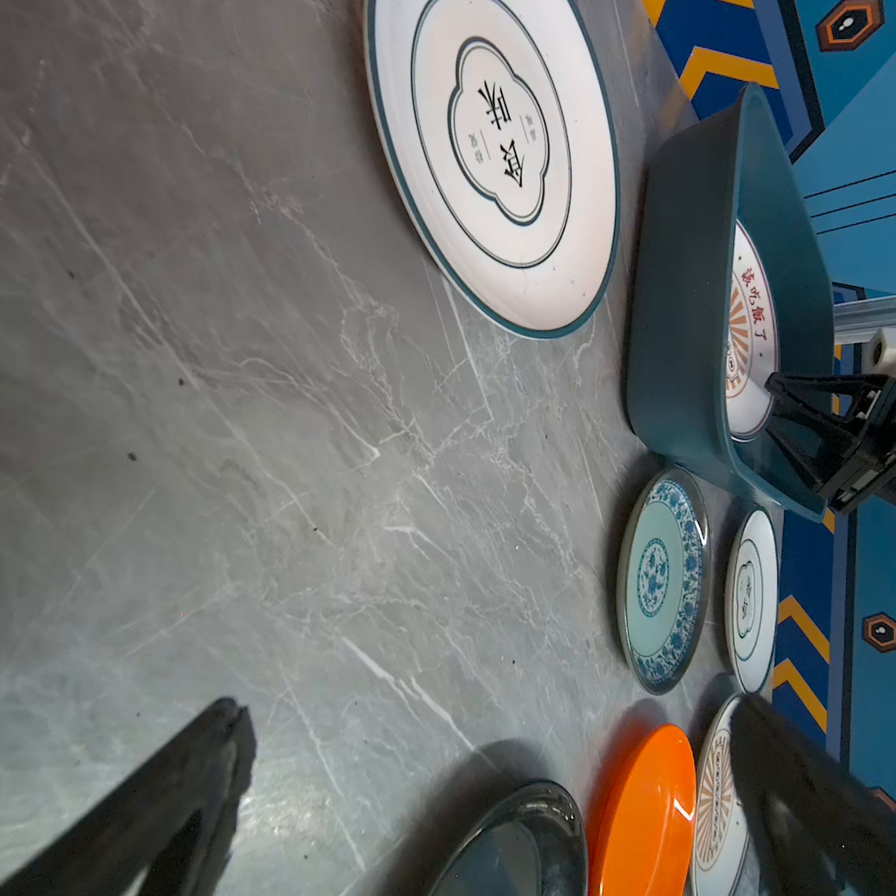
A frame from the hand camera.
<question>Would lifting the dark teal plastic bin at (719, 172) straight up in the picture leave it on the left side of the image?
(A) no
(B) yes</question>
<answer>A</answer>
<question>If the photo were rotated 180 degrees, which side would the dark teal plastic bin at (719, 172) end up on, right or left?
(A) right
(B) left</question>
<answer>B</answer>
